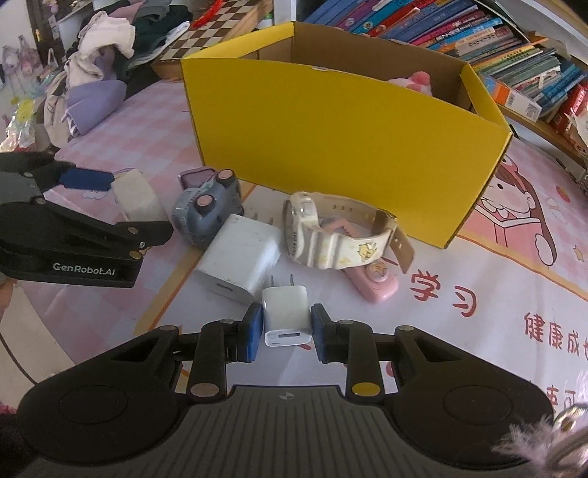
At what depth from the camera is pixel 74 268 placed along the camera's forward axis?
106mm

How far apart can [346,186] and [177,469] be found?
202mm

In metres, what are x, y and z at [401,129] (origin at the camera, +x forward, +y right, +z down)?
(0.146, 0.072, -0.070)

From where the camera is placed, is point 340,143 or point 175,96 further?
point 175,96

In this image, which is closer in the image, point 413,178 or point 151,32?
point 413,178

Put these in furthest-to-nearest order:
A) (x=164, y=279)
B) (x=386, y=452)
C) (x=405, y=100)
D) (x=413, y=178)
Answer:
(x=164, y=279) > (x=413, y=178) > (x=405, y=100) > (x=386, y=452)

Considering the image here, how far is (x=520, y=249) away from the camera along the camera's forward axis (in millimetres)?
203

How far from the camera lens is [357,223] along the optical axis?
0.705 feet

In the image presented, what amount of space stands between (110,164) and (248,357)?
1.014 ft

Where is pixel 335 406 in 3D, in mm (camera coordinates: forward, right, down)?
(49, 11, 33)

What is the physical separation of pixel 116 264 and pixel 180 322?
0.218 feet

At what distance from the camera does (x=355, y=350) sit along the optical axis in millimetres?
78

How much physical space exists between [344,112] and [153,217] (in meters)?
0.156

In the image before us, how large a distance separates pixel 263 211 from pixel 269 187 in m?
0.028

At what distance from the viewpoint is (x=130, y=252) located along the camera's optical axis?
13.3cm

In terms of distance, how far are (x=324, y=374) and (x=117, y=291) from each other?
0.162 m

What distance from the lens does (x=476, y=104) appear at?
0.169 m

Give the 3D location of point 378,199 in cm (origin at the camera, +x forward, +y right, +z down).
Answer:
(19.9, 7.1, -3.4)

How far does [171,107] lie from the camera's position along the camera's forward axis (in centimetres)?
36.2

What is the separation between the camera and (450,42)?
1.169 feet

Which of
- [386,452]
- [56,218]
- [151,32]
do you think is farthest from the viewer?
[151,32]

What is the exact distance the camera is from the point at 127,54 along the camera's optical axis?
365 mm

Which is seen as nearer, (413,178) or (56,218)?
(56,218)
